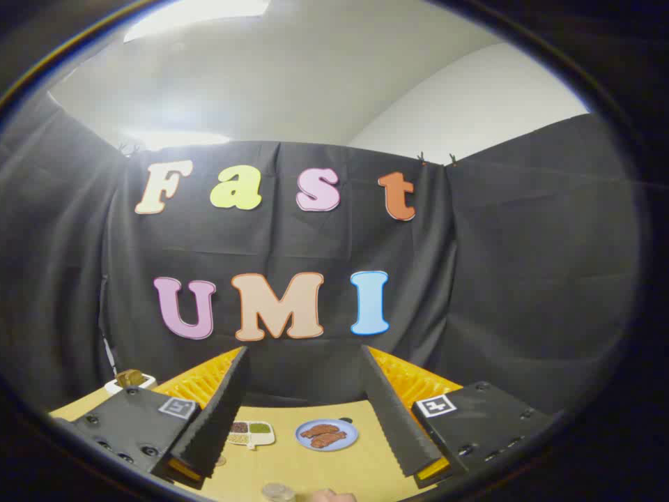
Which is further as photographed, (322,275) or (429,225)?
(429,225)

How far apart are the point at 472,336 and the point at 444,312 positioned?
19.1 cm

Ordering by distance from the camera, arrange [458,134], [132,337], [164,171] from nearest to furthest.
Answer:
[132,337]
[164,171]
[458,134]

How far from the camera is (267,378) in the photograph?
2.483 feet

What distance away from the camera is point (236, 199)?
873mm

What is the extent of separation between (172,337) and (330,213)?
36.31 inches

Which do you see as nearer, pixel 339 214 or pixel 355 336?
pixel 355 336

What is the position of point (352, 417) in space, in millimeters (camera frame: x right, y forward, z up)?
(86, 598, -673)

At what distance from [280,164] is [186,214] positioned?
0.488 metres

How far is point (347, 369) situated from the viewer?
0.798 m

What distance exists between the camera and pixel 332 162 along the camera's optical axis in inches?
38.56

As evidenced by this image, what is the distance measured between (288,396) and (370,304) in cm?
56.7

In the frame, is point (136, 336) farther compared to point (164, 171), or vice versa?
point (164, 171)

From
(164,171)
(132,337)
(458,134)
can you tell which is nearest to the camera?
(132,337)

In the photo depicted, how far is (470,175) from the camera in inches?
35.77

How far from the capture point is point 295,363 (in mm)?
784

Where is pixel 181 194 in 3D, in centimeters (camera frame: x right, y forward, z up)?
(-68.6, 84.3, 30.5)

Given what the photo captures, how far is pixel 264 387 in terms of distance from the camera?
2.452 feet

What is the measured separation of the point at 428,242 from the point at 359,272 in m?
0.354

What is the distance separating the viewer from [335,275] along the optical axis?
0.874 metres

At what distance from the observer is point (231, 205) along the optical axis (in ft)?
2.839

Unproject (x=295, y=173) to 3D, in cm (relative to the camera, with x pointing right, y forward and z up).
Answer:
(-16.2, 93.7, 38.7)

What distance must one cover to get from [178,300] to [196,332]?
172 millimetres
